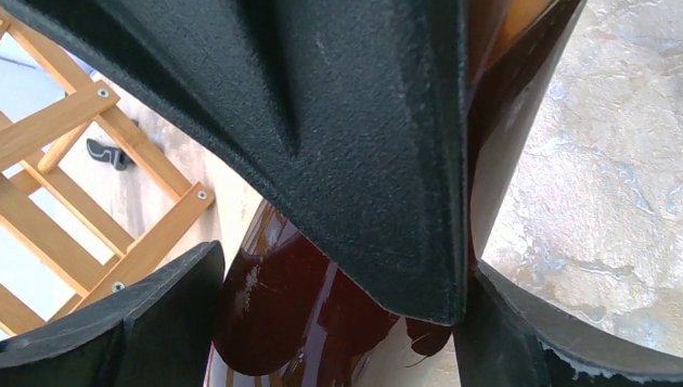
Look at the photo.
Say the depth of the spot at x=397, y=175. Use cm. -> ~6.1 centimeters
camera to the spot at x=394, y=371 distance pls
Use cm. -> ~11.1 centimeters
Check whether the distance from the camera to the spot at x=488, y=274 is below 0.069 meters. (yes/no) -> no
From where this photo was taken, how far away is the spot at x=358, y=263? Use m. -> ~0.075 meters
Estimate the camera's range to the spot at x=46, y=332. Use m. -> ~0.084 meters
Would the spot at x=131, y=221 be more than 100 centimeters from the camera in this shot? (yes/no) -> no
